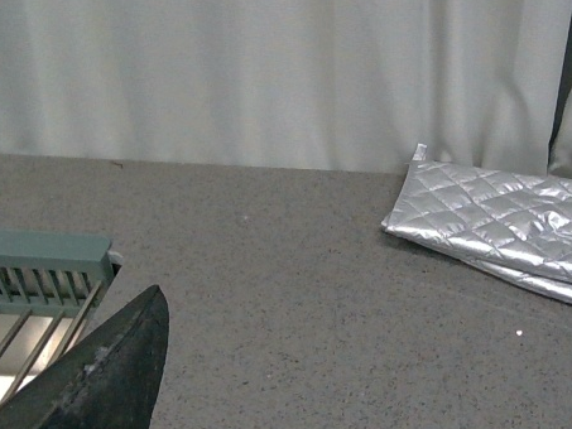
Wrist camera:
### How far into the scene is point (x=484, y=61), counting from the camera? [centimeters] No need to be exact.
About 56 cm from the camera.

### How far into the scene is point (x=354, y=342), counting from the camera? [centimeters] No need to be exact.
About 42 cm from the camera.

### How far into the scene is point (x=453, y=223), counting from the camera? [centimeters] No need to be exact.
About 50 cm from the camera.

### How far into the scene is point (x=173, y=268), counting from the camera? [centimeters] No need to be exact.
About 51 cm from the camera.

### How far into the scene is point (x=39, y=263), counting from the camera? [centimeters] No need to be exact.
About 49 cm from the camera.

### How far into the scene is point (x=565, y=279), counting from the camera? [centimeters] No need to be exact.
About 45 cm from the camera.

